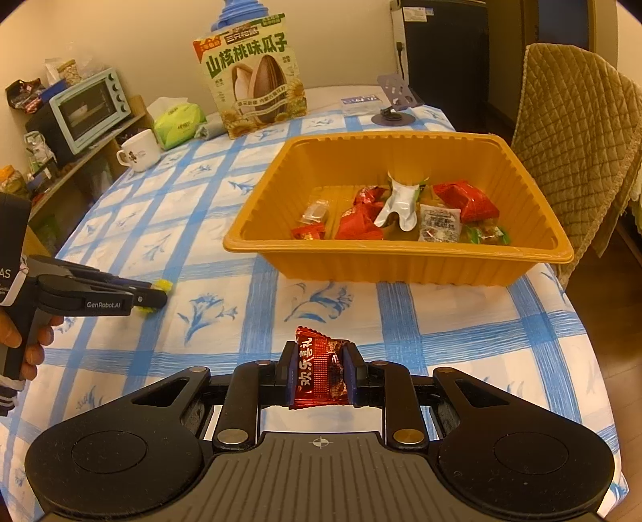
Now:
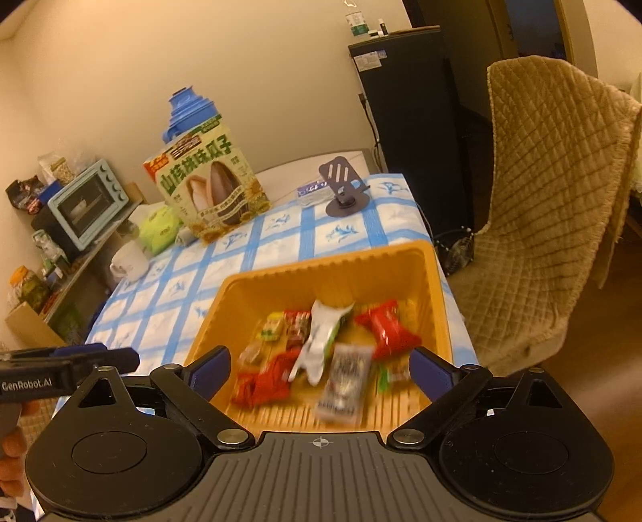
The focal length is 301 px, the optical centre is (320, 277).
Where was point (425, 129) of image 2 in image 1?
[454, 86]
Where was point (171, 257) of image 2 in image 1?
[189, 149]
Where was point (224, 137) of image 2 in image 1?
[281, 35]
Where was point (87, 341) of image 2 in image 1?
[77, 230]
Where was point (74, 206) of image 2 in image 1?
[75, 110]
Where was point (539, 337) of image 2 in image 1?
hidden
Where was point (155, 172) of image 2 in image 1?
[203, 51]
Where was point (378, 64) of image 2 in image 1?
[424, 19]
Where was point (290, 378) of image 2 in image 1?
[377, 224]
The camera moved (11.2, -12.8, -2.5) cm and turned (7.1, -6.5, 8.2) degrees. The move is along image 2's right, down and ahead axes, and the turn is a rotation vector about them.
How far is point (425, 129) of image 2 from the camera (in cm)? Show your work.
Same point in image 1: (454, 86)
Lens distortion: too large to triangulate
Estimated depth: about 83.2 cm
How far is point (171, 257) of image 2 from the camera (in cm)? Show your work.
Same point in image 1: (189, 149)
Lens distortion: too large to triangulate
Estimated depth: about 70.6 cm
